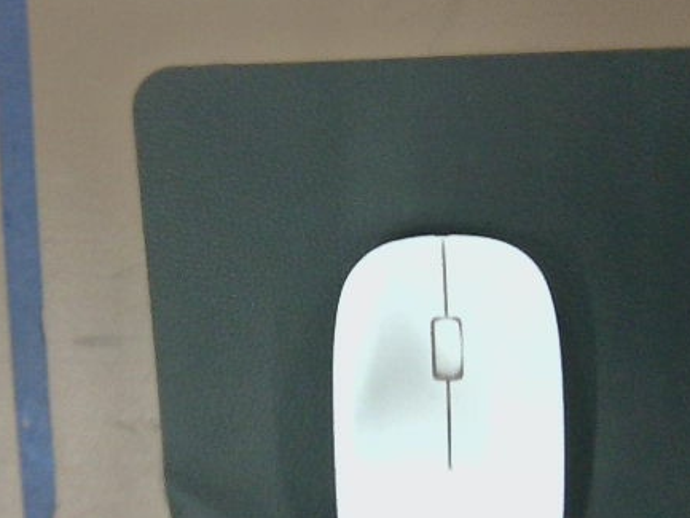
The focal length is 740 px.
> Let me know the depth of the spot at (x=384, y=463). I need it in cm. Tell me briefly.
Looks like 18.3 centimeters.
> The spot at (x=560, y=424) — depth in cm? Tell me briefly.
18.0 centimeters or so.
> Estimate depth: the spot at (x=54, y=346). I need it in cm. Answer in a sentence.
Its depth is about 20.7 centimeters.
